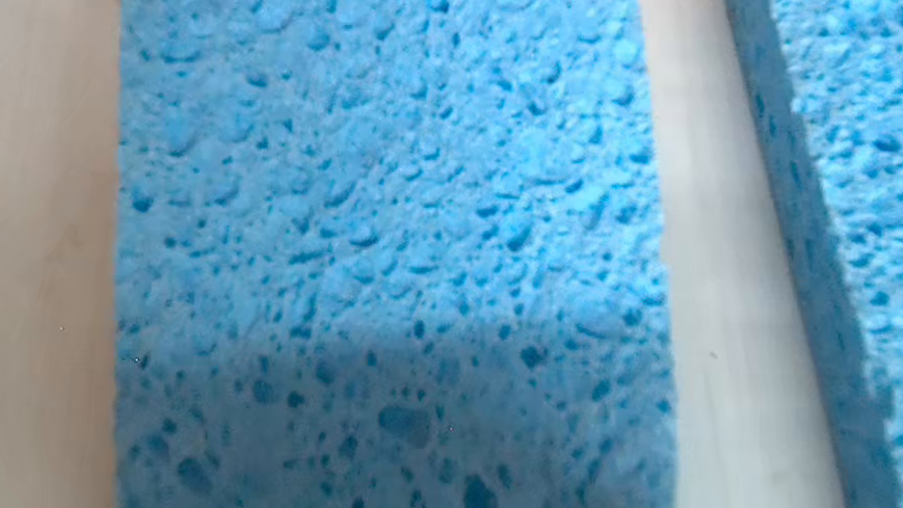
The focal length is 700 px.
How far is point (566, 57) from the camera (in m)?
0.097
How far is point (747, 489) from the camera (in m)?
0.111
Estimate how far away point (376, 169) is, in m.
0.092
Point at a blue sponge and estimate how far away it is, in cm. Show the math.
Pixel: (318, 102)
Opposite edges: (117, 362), (668, 362)
Size in the image = 668 − 117 = 551 px
Actual size ≈ 7.0 cm
Depth = focal length × actual size ÷ size in the image = 700 × 7.0 ÷ 551 = 8.9 cm
